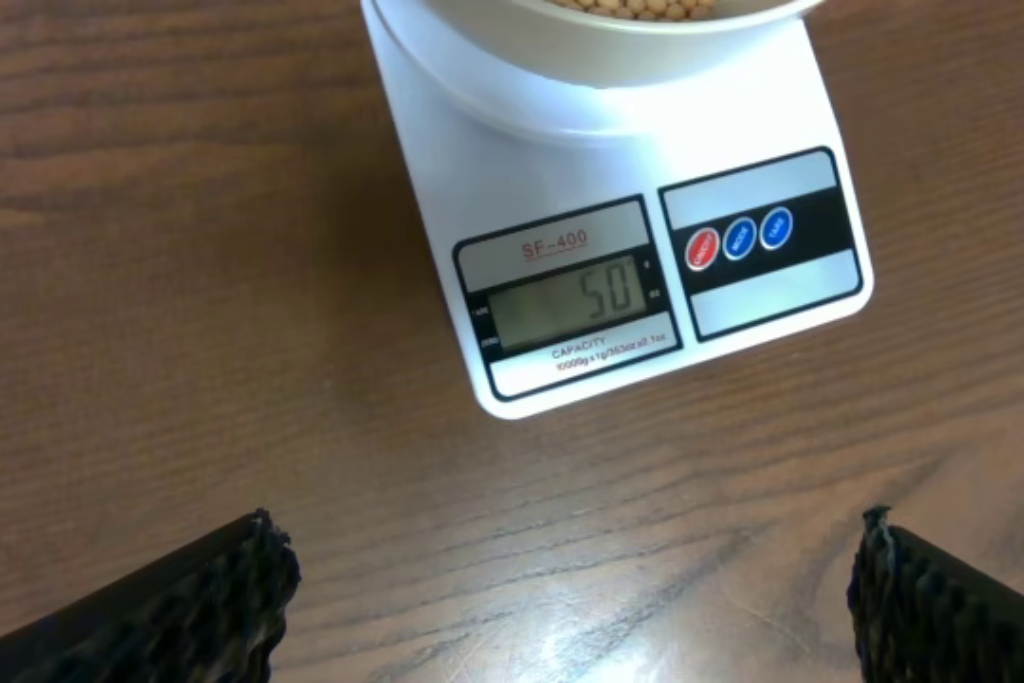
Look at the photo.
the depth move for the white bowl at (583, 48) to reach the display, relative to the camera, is farther
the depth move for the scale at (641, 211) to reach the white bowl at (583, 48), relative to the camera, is closer
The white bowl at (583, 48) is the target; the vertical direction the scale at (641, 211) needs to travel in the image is up.
